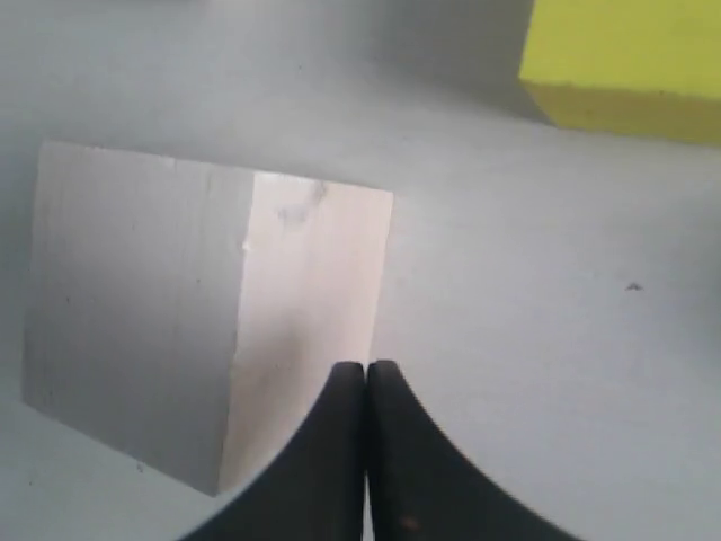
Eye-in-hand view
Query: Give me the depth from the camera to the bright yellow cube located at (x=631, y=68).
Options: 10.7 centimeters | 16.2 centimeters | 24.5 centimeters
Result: 10.7 centimeters
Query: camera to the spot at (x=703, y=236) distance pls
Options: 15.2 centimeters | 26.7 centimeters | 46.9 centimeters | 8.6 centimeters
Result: 15.2 centimeters
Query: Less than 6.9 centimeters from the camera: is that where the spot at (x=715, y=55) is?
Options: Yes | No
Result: No
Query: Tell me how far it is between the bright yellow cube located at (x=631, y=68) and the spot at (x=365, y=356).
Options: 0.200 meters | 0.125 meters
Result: 0.125 meters
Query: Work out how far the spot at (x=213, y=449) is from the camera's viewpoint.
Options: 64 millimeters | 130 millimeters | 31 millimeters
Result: 130 millimeters
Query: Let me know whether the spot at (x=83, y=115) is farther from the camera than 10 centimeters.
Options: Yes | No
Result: Yes
